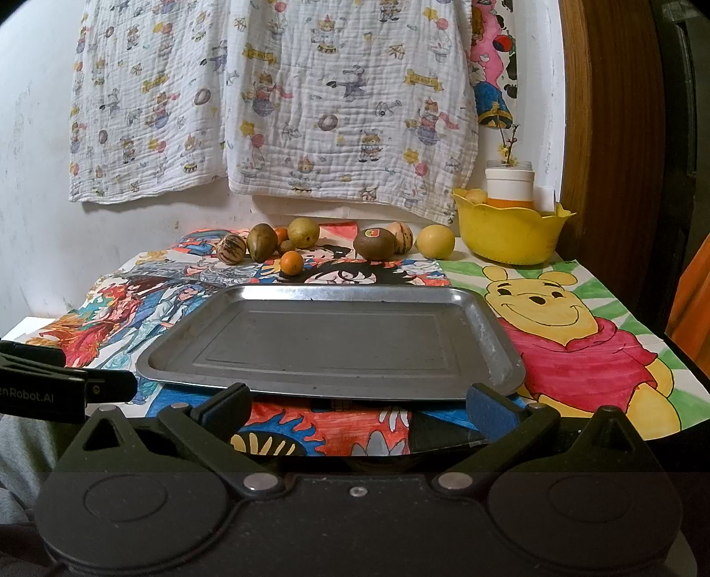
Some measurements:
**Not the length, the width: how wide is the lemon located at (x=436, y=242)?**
Roughly 0.062m.

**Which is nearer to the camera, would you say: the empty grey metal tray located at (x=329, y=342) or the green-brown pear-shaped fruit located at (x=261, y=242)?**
The empty grey metal tray.

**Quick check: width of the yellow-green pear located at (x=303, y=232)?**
Roughly 0.055m.

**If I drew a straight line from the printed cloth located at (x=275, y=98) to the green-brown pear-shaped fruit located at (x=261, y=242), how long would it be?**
Roughly 0.280m.

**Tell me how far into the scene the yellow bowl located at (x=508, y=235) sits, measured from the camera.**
Roughly 0.446m.

